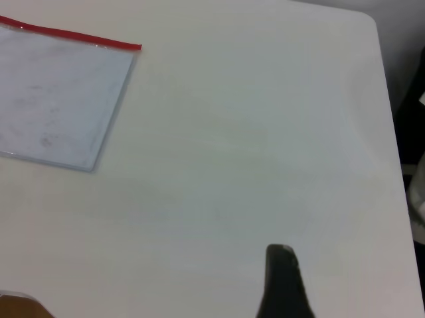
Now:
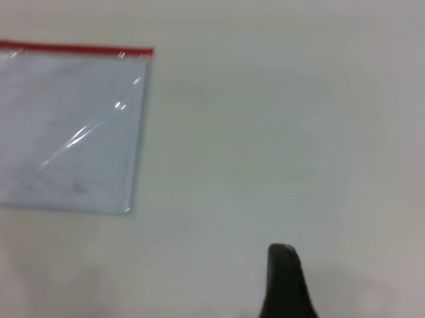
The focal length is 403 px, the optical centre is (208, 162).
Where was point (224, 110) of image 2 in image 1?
[197, 102]
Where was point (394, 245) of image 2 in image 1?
[337, 226]
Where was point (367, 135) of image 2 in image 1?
[319, 138]
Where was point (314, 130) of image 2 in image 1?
[274, 128]
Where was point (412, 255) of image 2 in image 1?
[353, 237]
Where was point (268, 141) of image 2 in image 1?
[233, 130]
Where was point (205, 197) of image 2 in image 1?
[170, 165]
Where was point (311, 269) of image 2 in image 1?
[261, 237]
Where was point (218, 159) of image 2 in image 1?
[187, 137]
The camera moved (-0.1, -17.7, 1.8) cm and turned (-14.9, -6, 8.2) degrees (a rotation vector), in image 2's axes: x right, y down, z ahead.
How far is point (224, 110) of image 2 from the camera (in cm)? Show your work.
Match in image 1: (197, 102)
Lens distortion: small
With the camera's turn undone = (197, 102) rotated by (14.9, 6, -8.2) degrees = (223, -13)
Parallax in y = -13 - 110 = -123 px
Pixels from centre = -13 - 162 = -175 px
Depth = (focal length * move down - pixels from centre * move ahead) / parallax = (403 * (-17.7) - (-175) * 1.8) / (-123) = (-7133.1 - (-315)) / (-123) = -6818.1 / (-123) = 55.4 cm
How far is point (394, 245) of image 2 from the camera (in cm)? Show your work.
Match in image 1: (337, 226)
Lens distortion: small
With the camera's turn undone = (337, 226) rotated by (14.9, 6, -8.2) degrees = (386, 98)
Parallax in y = 98 - 245 = -147 px
Pixels from centre = 98 - 162 = -64 px
Depth = (focal length * move down - pixels from centre * move ahead) / parallax = (403 * (-17.7) - (-64) * 1.8) / (-147) = (-7133.1 - (-115.2)) / (-147) = -7017.9 / (-147) = 47.7 cm
